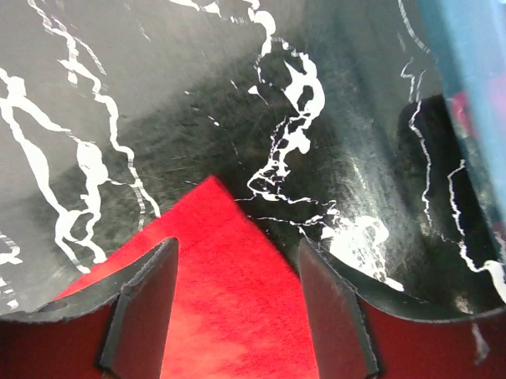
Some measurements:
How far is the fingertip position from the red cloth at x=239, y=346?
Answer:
I'd put it at 63 millimeters.
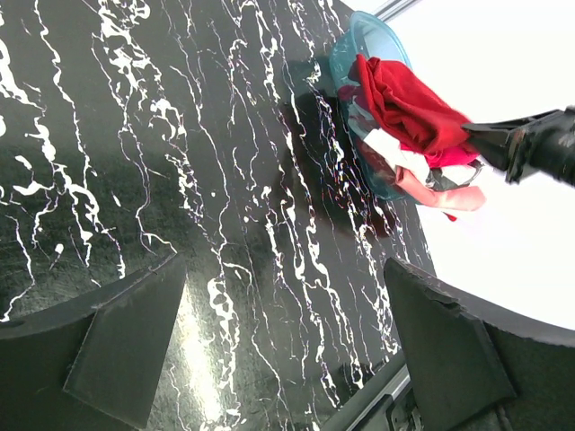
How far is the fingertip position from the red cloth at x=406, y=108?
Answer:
I'd put it at 438 millimeters.
